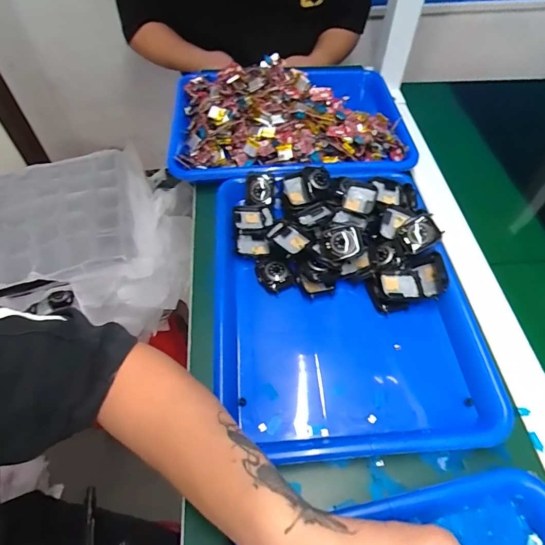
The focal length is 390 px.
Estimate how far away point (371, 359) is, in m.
0.390
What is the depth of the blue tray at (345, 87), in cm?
57.5
